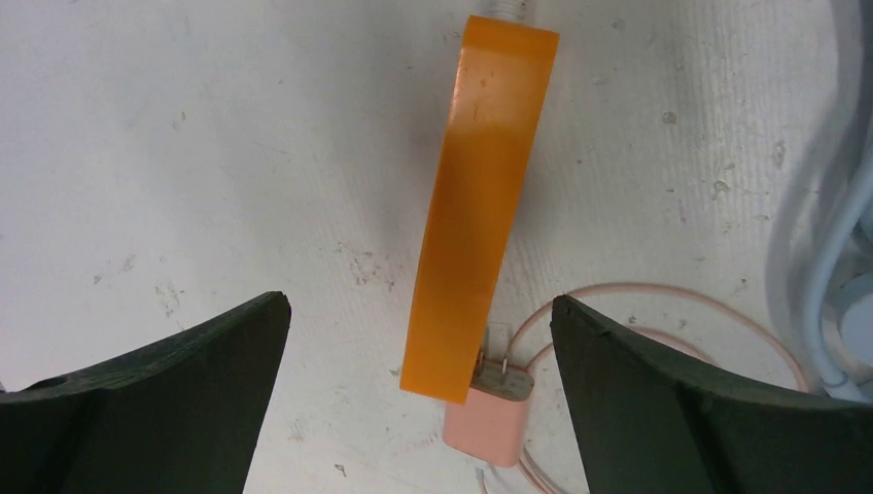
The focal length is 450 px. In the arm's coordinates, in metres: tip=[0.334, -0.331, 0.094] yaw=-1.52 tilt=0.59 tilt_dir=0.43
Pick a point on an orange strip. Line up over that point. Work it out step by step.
Orange strip: pixel (508, 50)
Where the gripper would land: (442, 267)
Offset right in the picture ≈ 0.022 m
Offset up in the picture ≈ 0.080 m
Picture right, in the arm's axes = (cos(yaw), sin(yaw)) = (cos(-1.52), sin(-1.52)) = (0.051, -0.999)
Picture up, in the arm's axes = (-sin(yaw), cos(yaw)) = (0.999, 0.051)
Move = offset right · picture right + offset up · picture up = 0.022 · (0.051, -0.999) + 0.080 · (0.999, 0.051) = (0.081, -0.018) m
Target = tip + move = (0.334, -0.331) + (0.081, -0.018) = (0.415, -0.349) m
Length of the move = √(0.081² + (-0.018)²) = 0.083 m
Lined up before moving (within 0.02 m)? 0.083 ≥ 0.02, so no
